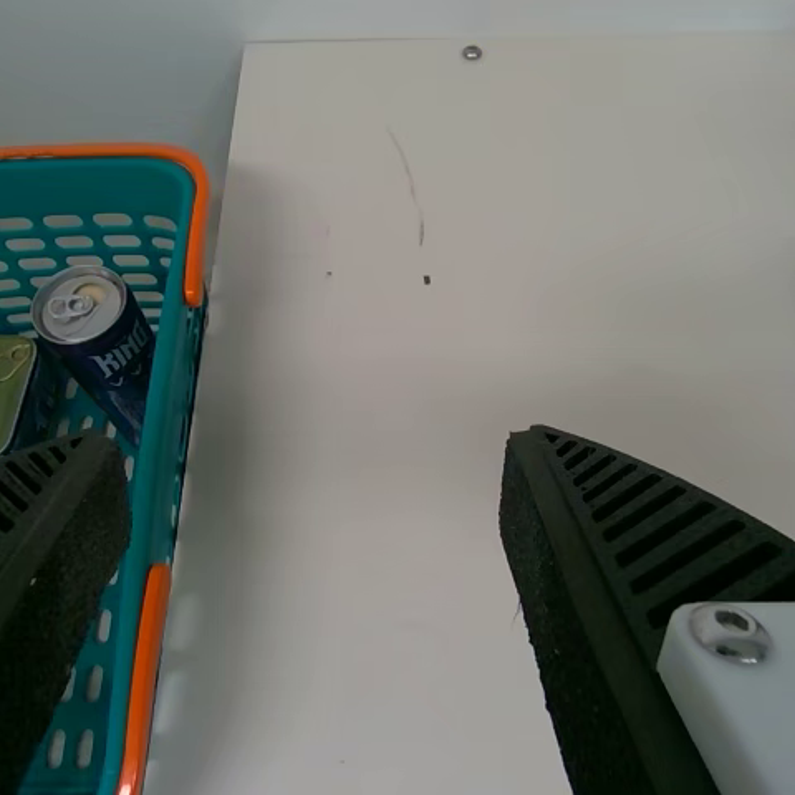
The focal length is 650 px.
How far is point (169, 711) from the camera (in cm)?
28.2
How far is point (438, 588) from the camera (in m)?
0.30
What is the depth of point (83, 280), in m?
0.38
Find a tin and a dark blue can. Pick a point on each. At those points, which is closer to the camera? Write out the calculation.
Tin: at (2, 398), depth ≈ 46.3 cm
Dark blue can: at (86, 315), depth ≈ 36.4 cm
Comparison: 36.4 < 46.3
Answer: dark blue can
